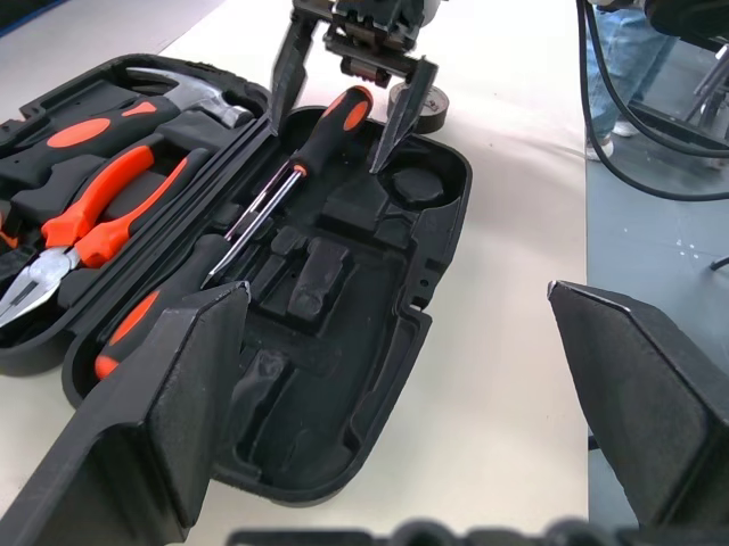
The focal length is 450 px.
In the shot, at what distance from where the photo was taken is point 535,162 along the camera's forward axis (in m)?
0.362

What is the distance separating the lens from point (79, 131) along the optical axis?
0.279 metres

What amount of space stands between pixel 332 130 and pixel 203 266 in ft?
0.389

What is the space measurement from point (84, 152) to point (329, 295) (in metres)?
0.179

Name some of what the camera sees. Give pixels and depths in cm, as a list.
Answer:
- screwdriver (299, 171): 27.2 cm

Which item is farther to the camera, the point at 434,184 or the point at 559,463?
the point at 434,184

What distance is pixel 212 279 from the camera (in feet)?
0.755

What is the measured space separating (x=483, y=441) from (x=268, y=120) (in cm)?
24.3

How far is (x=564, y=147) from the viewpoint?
37.9 centimetres

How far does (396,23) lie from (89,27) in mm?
349

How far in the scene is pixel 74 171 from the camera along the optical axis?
0.863 ft

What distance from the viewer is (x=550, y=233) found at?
1.024 feet

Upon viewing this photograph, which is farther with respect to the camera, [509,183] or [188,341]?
[509,183]

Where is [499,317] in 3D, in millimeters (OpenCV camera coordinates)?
(79, 26, 263)

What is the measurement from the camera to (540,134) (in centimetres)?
38.7

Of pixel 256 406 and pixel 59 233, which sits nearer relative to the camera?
pixel 256 406

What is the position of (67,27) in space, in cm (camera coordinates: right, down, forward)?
(-28.1, -23.4, 42.2)

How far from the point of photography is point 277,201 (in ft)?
0.869
